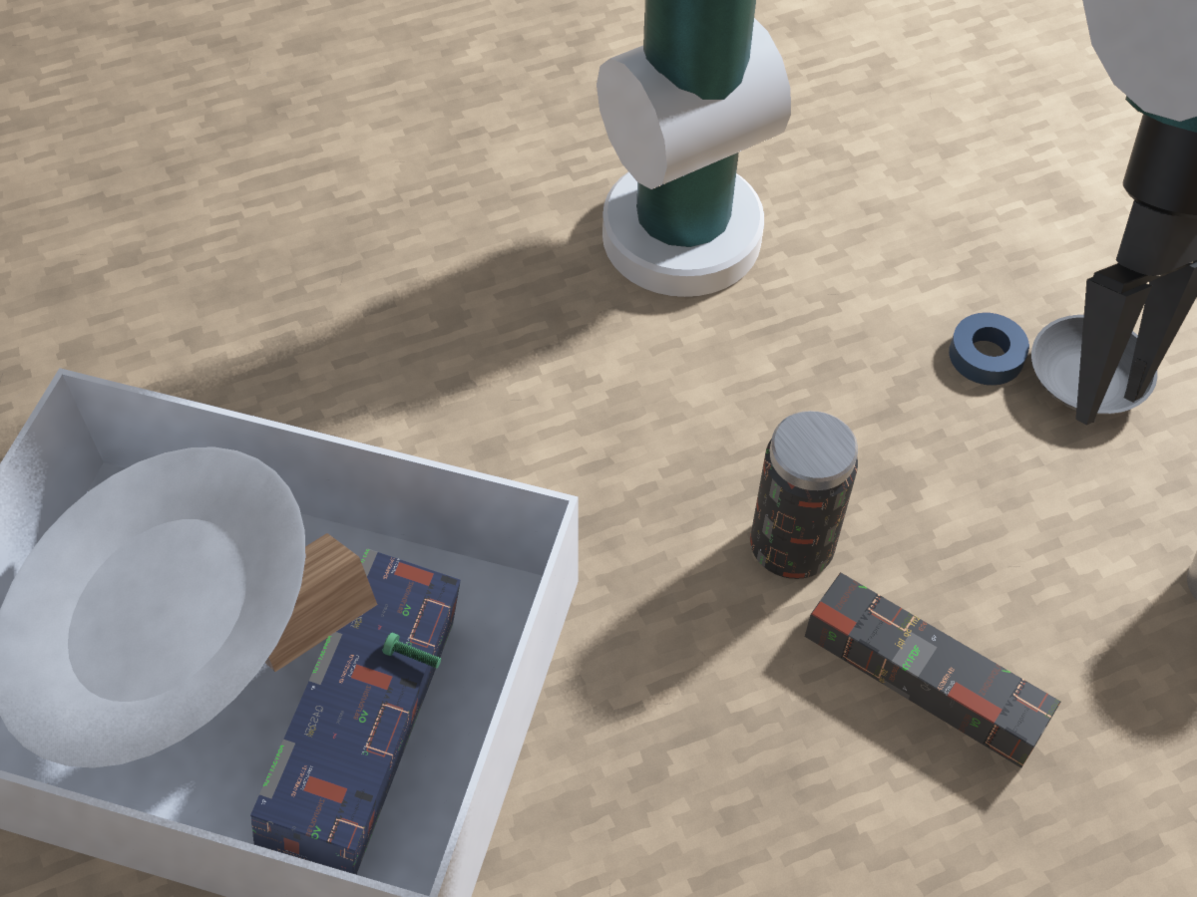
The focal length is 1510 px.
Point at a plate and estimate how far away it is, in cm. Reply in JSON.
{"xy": [149, 606], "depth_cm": 103.4}
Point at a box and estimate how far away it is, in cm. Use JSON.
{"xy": [932, 669], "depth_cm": 107.9}
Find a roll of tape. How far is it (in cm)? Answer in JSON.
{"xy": [985, 364], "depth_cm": 125.8}
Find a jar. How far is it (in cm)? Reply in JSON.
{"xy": [803, 493], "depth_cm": 106.2}
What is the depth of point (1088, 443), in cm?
123.7
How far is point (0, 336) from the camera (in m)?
1.29
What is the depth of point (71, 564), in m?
1.07
